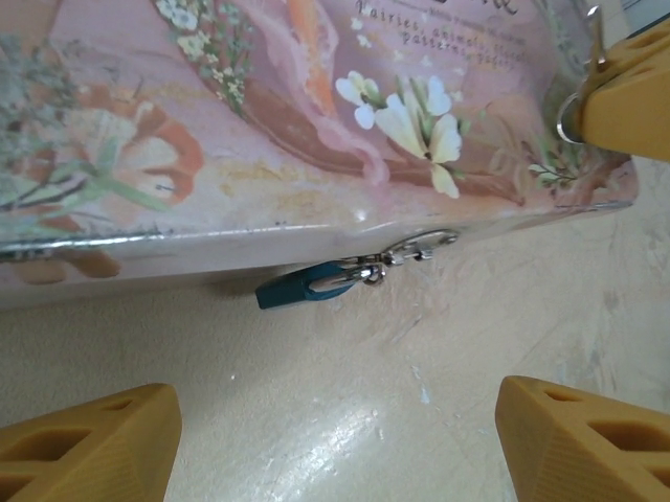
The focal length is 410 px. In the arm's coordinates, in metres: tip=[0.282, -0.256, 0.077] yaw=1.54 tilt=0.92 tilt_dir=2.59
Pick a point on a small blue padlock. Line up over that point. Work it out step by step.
Small blue padlock: at (304, 286)
Where the gripper would land: (237, 389)
Gap right in the image ≈ 0.003 m
Gap up in the image ≈ 0.030 m
Image right, in the arm's axes = (cos(yaw), sin(yaw)) = (cos(1.54), sin(1.54)) = (0.031, 1.000)
Image up, in the arm's axes = (-sin(yaw), cos(yaw)) = (-1.000, 0.031)
Move = gap right × image right + gap up × image up = 0.003 × (0.031, 1.000) + 0.030 × (-1.000, 0.031) = (-0.030, 0.004) m
New position = tip + move = (0.282, -0.256) + (-0.030, 0.004) = (0.252, -0.252) m
Distance to move = √((-0.030)² + 0.004²) = 0.030 m
Lined up before the move (within 0.02 m)? 0.030 ≥ 0.02, so no
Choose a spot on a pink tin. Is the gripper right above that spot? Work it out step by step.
Pink tin: at (262, 137)
Where the gripper would land: (237, 389)
Gap right in the image ≈ -0.032 m (measured parallel to the ground, though from here the point appears right of the landing spot)
Gap up in the image ≈ 0.044 m
Image right, in the arm's axes = (cos(yaw), sin(yaw)) = (cos(1.54), sin(1.54)) = (0.031, 1.000)
Image up, in the arm's axes = (-sin(yaw), cos(yaw)) = (-1.000, 0.031)
Move = gap right × image right + gap up × image up = -0.032 × (0.031, 1.000) + 0.044 × (-1.000, 0.031) = (-0.045, -0.031) m
New position = tip + move = (0.282, -0.256) + (-0.045, -0.031) = (0.237, -0.287) m
Distance to move = √((-0.045)² + (-0.031)²) = 0.055 m
Lined up (within 0.02 m)? 0.055 ≥ 0.02, so no
